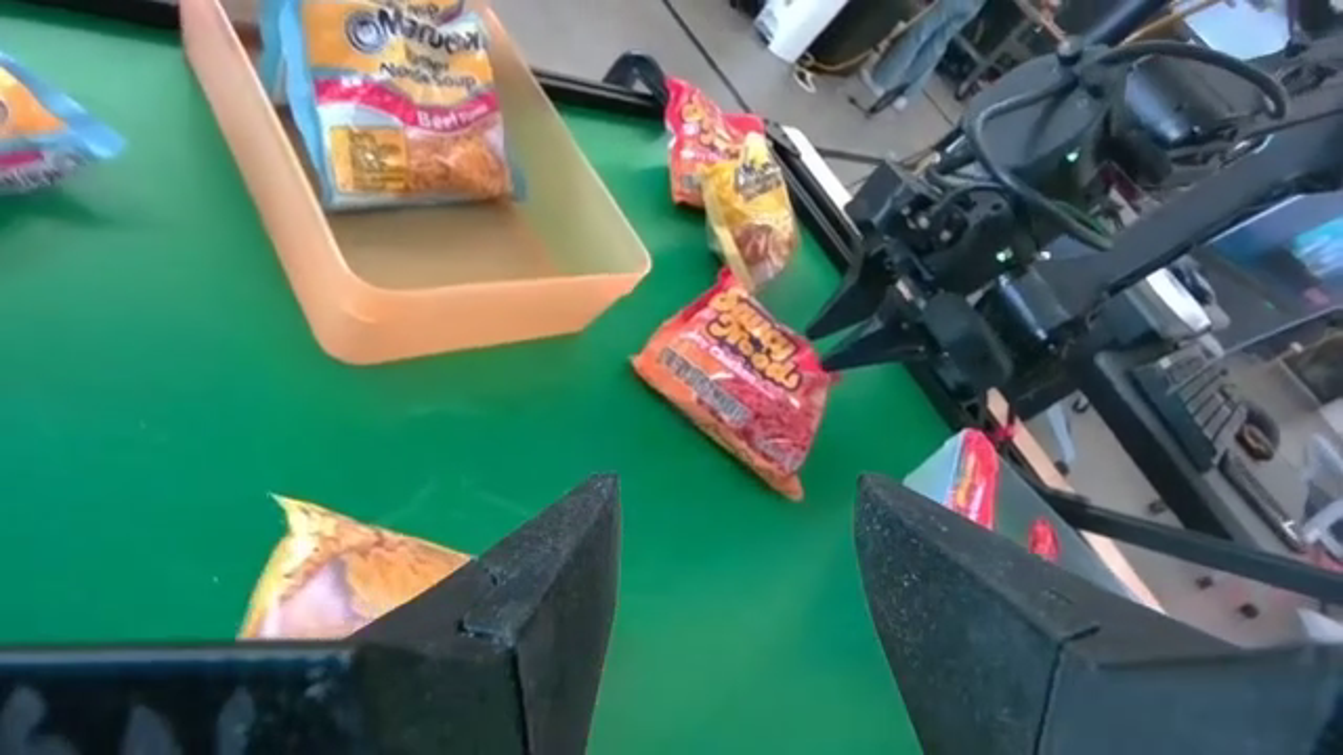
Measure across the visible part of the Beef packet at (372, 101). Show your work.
True size ≈ 11.9 cm
Edge pixels: (290, 106), (497, 94)
Size in the image = √((497 − 290)² + (106 − 94)²) = 207 px
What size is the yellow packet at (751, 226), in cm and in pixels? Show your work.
True size ≈ 10.5 cm
Edge pixels: (733, 157), (766, 281)
Size in the image = √((766 − 733)² + (281 − 157)²) = 128 px
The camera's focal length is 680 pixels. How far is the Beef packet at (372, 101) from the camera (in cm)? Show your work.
Distance = focal length × true size ÷ size in the image = 680 × 11.9 ÷ 207 = 39.1 cm
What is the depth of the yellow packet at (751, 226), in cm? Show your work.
Distance = focal length × true size ÷ size in the image = 680 × 10.5 ÷ 128 = 55.8 cm
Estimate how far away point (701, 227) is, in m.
0.611
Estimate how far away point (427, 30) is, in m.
0.390
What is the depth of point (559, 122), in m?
0.434
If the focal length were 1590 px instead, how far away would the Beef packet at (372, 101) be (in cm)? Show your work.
Distance = focal length × true size ÷ size in the image = 1590 × 11.9 ÷ 207 = 91.4 cm
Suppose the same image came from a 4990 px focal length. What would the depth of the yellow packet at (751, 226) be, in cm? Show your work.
Distance = focal length × true size ÷ size in the image = 4990 × 10.5 ÷ 128 = 409.3 cm
